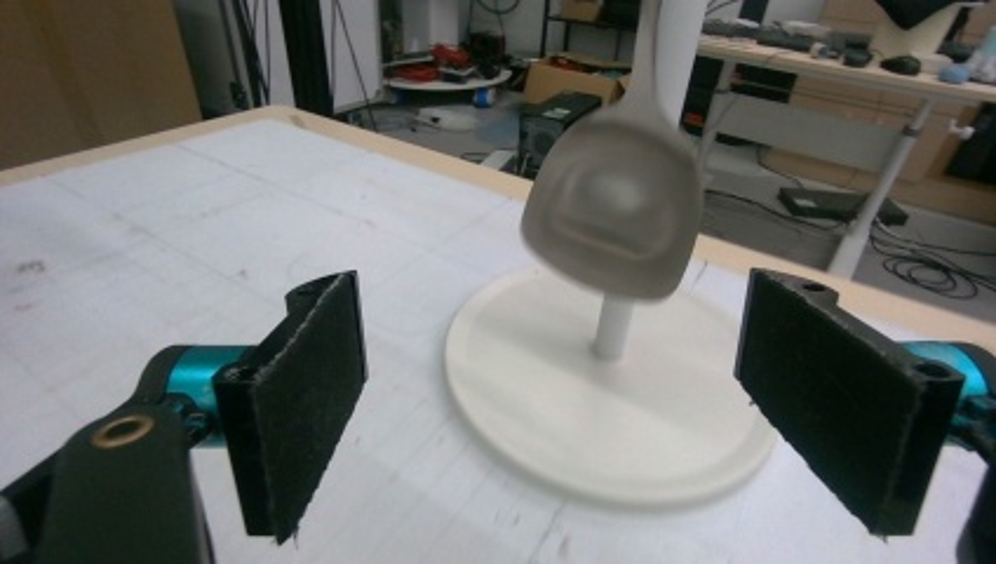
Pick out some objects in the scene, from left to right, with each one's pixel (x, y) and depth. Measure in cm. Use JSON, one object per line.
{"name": "cardboard box", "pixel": [76, 74], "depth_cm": 155.8}
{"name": "white desk", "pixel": [120, 254], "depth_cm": 40.5}
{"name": "cardboard box", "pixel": [546, 78], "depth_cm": 270.2}
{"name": "white round stand", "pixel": [665, 421], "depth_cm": 28.0}
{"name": "white desk", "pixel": [865, 146], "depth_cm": 169.0}

